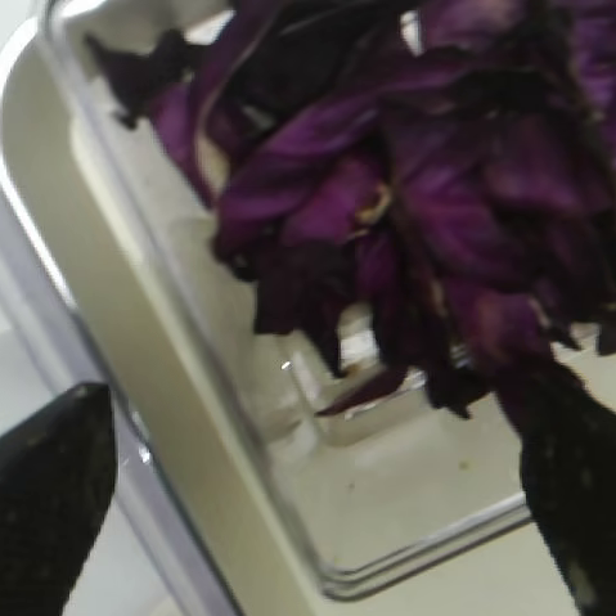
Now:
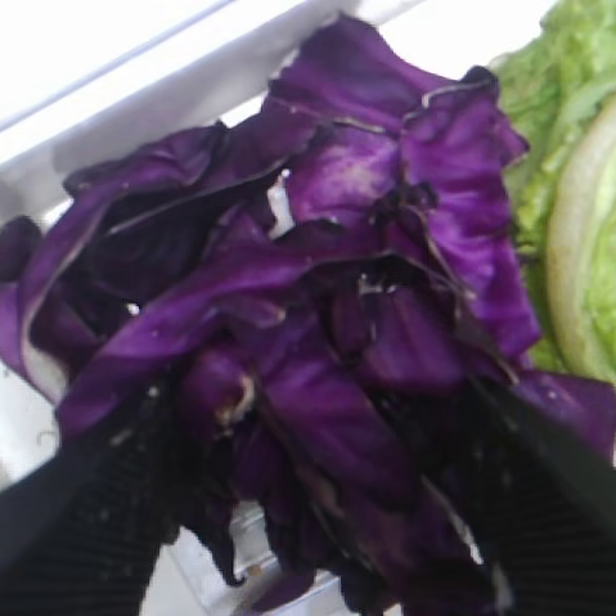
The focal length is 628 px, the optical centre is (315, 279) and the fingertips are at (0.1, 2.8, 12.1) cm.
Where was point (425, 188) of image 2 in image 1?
[562, 14]
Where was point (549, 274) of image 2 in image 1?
out of view
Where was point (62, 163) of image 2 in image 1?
out of view
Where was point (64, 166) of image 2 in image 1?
out of view
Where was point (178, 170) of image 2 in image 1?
out of view
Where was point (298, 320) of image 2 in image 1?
[441, 128]
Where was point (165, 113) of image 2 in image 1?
out of view
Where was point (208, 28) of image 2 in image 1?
out of view
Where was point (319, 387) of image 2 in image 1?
[450, 192]
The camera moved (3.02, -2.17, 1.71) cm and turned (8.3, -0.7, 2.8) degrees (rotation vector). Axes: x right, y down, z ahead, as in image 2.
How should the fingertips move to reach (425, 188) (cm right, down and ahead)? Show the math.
Same point in image 1: (562, 14)
Lens distortion: small
With the camera's turn undone = (562, 14) rotated by (-8.3, 0.7, -2.8) degrees = (548, 104)
Shift in x = 548 - 425 = 123 px
Pixels from centre = 548 - 315 = 233 px
Depth = (focal length · move right - pixels from centre · move ahead) / shift = (628 · 3.02 - 233 · 1.71) / 123 = (1896.56 - 398.43) / 123 = 1498.13 / 123 = 12.2 cm
Right of the camera = (x - centre x) · depth / focal length = (425 - 315) · 12.2 / 628 = 2.1 cm
Down from the camera = (y - centre y) · depth / focal length = (188 - 279) · 12.2 / 628 = -1.8 cm
Offset = (right, down, depth) - fingertips = (2.1, -1.8, 12.2) - (0.1, 2.8, 12.1) = (2.0, -4.6, 0.1) cm
Between the fingers? no
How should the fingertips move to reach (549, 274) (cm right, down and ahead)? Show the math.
Same point in image 1: out of view, so can't triangulate
Depth ≈ 12.6 cm
Right of the camera = (x - centre x) · depth / focal length = (549 - 315) · 12.6 / 628 = 4.7 cm
Down from the camera = (y - centre y) · depth / focal length = (274 - 279) · 12.6 / 628 = -0.1 cm
Offset = (right, down, depth) - fingertips = (4.7, -0.1, 12.6) - (0.1, 2.8, 12.1) = (4.6, -2.9, 0.5) cm
Between the fingers? no
